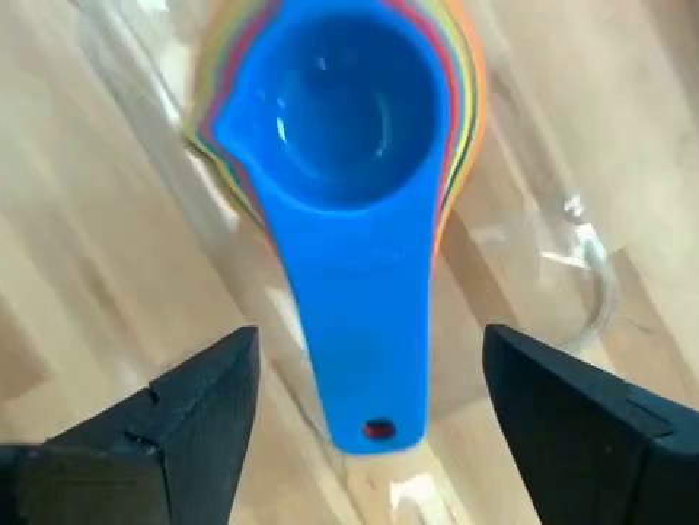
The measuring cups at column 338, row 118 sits 11.5 cm from the camera.
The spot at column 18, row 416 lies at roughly 20.5 cm from the camera.
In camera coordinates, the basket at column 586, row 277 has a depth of 20.2 cm.
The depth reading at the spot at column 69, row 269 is 19.4 cm.
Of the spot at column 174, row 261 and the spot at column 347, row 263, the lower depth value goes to the spot at column 347, row 263.
